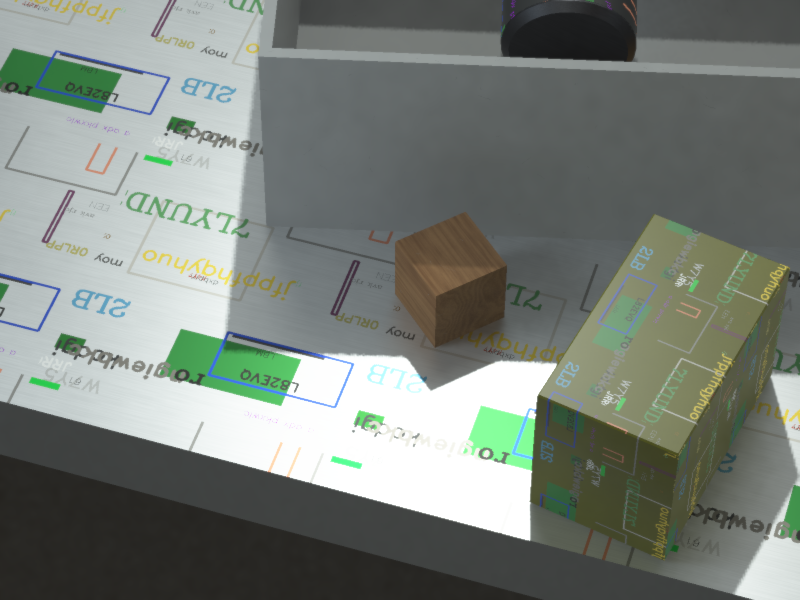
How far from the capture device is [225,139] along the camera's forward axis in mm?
1418

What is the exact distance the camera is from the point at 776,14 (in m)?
1.47

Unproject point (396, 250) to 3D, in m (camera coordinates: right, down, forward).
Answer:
(-0.002, -0.024, 1.326)

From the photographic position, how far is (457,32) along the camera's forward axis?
4.802 ft

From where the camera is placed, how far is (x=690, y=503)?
1257 mm

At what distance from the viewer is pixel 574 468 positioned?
123.6 cm

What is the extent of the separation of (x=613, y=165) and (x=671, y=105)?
0.163 feet

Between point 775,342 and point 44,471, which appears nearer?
point 44,471

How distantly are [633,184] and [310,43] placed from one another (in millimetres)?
213

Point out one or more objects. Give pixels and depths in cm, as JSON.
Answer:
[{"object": "block", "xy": [450, 279], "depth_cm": 130.8}]

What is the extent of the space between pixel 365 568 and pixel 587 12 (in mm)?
508

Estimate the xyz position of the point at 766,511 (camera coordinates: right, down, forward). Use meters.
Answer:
(0.168, 0.097, 1.271)

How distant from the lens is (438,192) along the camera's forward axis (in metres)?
1.35

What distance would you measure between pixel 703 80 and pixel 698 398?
164mm

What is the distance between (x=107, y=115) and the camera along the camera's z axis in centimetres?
142.8

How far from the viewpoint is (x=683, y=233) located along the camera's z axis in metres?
1.27

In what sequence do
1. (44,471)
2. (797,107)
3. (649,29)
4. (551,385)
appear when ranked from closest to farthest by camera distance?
(44,471) < (551,385) < (797,107) < (649,29)

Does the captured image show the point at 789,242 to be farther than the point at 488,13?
No
